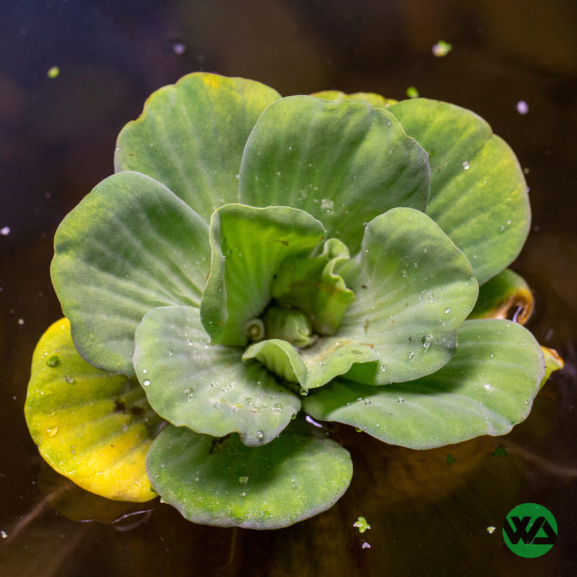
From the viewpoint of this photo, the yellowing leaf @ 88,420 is 17.1 cm away.
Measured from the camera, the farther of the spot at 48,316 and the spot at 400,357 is the spot at 48,316.
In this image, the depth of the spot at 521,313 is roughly 18.9 cm.
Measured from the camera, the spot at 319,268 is 17.1 cm away.
